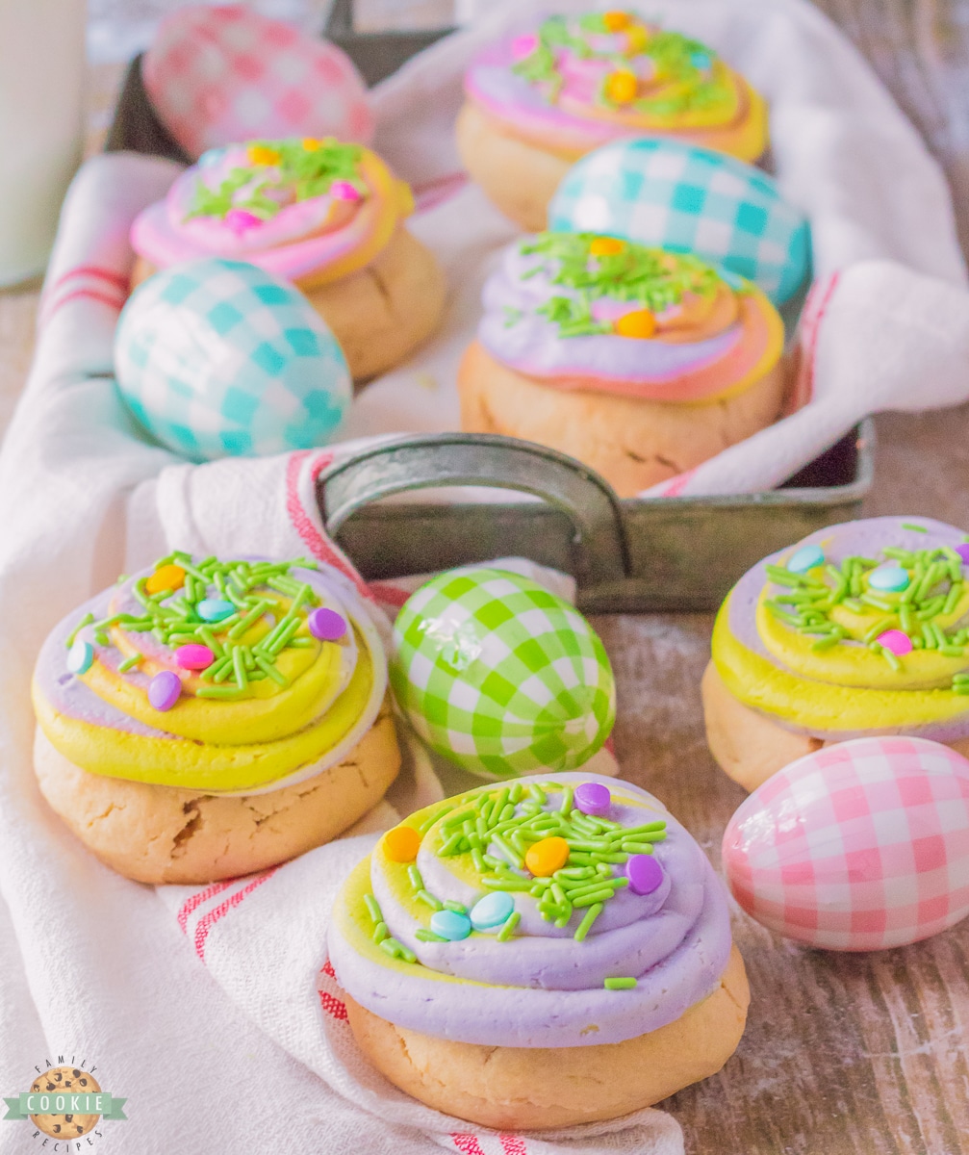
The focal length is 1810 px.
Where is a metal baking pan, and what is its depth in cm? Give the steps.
Location: (573, 491)
Edges: (111, 150), (723, 595)
Apparent span = √((723 - 111)² + (595 - 150)²) = 757 px
Physical span ≈ 17.4 cm
Distance from the camera = focal length · physical span / apparent span = 1810 · 17.4 / 757 = 41.6 cm
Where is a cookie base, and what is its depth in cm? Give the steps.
Location: (558, 1070)
Edges: (388, 1078), (734, 1046)
Apparent span = √((734 - 388)² + (1078 - 1046)²) = 347 px
Physical span ≈ 6.1 cm
Distance from the camera = focal length · physical span / apparent span = 1810 · 6.1 / 347 = 31.8 cm
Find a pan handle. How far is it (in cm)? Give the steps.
Location: (495, 473)
Edges: (326, 470), (622, 514)
Apparent span = √((622 - 326)² + (514 - 470)²) = 299 px
Physical span ≈ 6.5 cm
Distance from the camera = focal length · physical span / apparent span = 1810 · 6.5 / 299 = 39.3 cm
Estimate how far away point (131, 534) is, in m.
0.418
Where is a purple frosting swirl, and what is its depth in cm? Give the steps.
Location: (551, 955)
Edges: (350, 993), (727, 917)
Apparent span = √((727 - 350)² + (993 - 917)²) = 385 px
Physical span ≈ 6.7 cm
Distance from the camera = focal length · physical span / apparent span = 1810 · 6.7 / 385 = 31.5 cm
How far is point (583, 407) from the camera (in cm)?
44.2
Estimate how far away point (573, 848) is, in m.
0.325
